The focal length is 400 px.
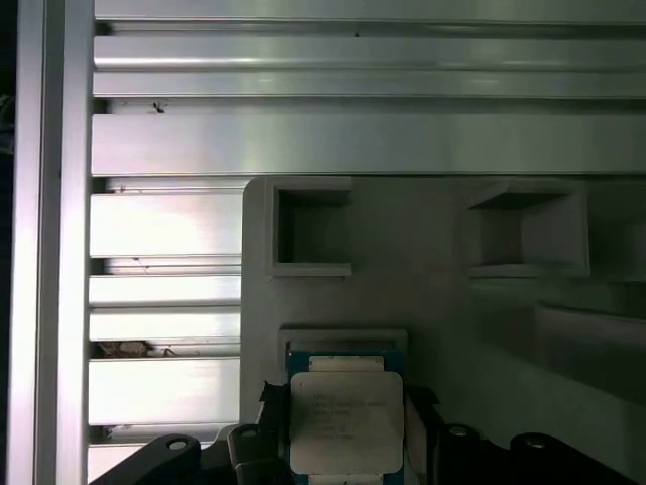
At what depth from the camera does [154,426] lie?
191 mm

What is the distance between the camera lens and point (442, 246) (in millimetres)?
192

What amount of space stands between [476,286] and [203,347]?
0.135 metres

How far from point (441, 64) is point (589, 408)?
0.186 m

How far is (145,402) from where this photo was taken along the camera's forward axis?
190mm

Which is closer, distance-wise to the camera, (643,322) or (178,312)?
(643,322)

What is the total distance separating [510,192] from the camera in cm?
15.9

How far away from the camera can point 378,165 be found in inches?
7.82

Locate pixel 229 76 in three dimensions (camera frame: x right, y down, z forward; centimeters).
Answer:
(-4.6, -8.7, 20.0)

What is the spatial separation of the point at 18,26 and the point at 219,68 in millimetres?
101

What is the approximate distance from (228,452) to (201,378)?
8.8cm

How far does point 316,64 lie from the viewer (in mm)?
202

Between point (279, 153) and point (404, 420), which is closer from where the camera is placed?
point (404, 420)

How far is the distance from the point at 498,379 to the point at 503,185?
93 millimetres

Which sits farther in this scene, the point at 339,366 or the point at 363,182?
the point at 363,182

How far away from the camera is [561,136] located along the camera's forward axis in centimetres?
20.3

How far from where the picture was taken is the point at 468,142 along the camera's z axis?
20.1 centimetres

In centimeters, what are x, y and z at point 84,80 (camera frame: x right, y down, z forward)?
(-11.8, -8.4, 19.7)

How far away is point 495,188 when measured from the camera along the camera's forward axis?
0.542 feet

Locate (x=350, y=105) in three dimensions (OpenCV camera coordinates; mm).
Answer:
(15, -72, 202)

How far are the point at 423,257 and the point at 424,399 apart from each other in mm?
72
